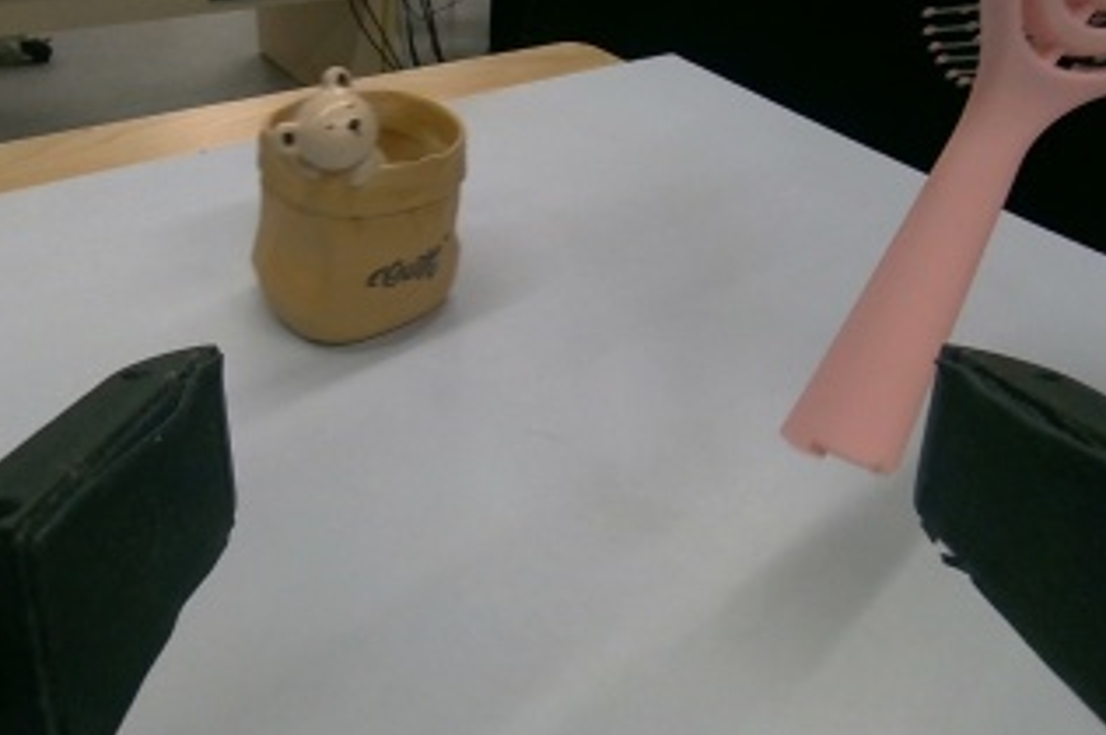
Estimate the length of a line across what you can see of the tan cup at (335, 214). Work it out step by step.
Actual span: about 7.3 cm
Endpoints: (259, 210), (451, 222)
Span in the image = sqrt((451 - 259)^2 + (222 - 210)^2) = 192 px
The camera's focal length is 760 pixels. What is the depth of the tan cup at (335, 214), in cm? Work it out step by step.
Depth = focal length * actual span / span in the image = 760 * 7.3 / 192 = 28.9 cm
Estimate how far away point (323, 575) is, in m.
0.226
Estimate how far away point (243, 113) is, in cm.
49.8
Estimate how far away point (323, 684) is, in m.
0.201
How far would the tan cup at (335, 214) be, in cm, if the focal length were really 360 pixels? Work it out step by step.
Depth = focal length * actual span / span in the image = 360 * 7.3 / 192 = 13.7 cm
